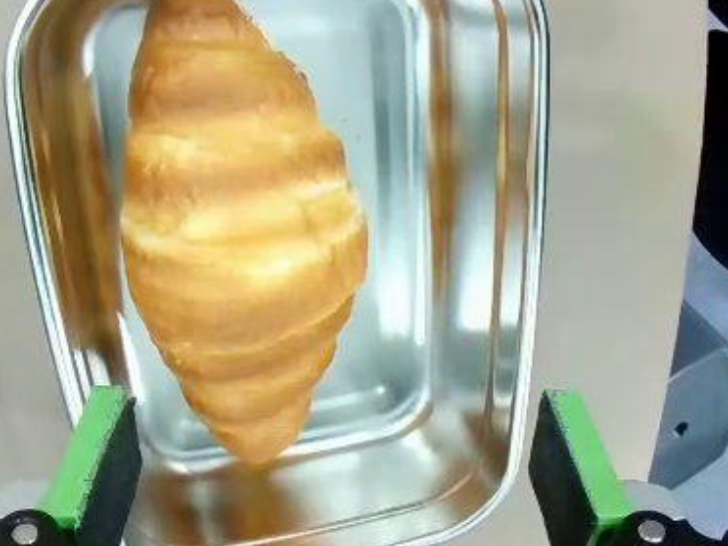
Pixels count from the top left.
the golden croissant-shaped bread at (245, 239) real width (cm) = 6
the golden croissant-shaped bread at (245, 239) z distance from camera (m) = 0.17
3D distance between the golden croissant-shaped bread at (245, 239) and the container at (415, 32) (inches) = 3
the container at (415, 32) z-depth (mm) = 209
